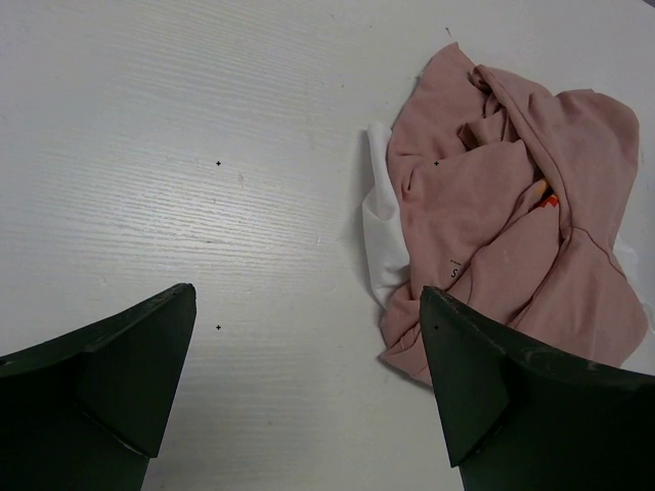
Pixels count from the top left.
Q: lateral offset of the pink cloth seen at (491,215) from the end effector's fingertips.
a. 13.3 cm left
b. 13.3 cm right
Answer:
b
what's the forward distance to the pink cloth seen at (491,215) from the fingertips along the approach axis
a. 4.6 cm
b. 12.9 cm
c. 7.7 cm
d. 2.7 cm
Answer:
b
